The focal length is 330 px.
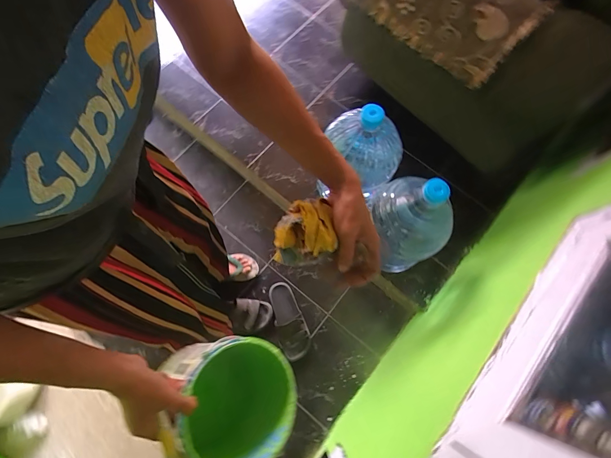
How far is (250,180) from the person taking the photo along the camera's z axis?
1.283m

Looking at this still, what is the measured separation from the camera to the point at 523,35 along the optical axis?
0.691 m

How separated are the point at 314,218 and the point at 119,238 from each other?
0.268 metres

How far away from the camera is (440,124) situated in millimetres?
1093

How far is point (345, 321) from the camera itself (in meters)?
1.148

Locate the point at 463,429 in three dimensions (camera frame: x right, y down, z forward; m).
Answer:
(0.257, 0.326, 0.529)

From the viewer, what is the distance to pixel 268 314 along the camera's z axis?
1137 mm

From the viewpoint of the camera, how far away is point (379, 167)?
35.87 inches

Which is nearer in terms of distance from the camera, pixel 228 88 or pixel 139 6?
pixel 139 6

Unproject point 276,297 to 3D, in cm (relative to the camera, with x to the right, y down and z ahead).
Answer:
(-10.3, 24.3, 115.7)

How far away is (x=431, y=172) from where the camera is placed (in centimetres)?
119.1

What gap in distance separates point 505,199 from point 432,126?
35.7 centimetres

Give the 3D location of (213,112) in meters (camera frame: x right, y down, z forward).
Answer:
(-0.359, -0.454, 1.273)

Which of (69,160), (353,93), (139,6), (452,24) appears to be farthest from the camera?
(353,93)

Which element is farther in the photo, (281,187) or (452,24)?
(281,187)

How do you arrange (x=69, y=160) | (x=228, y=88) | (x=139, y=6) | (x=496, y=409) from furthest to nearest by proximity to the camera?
1. (x=496, y=409)
2. (x=228, y=88)
3. (x=139, y=6)
4. (x=69, y=160)

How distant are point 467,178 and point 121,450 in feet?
4.716

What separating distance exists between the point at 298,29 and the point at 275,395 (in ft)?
4.667

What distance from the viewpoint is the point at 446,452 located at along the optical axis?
0.525 m

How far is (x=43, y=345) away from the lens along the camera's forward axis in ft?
1.102

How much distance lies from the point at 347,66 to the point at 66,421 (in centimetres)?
160.0

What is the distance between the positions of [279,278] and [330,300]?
0.671 ft

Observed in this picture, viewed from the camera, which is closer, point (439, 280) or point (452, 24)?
point (452, 24)
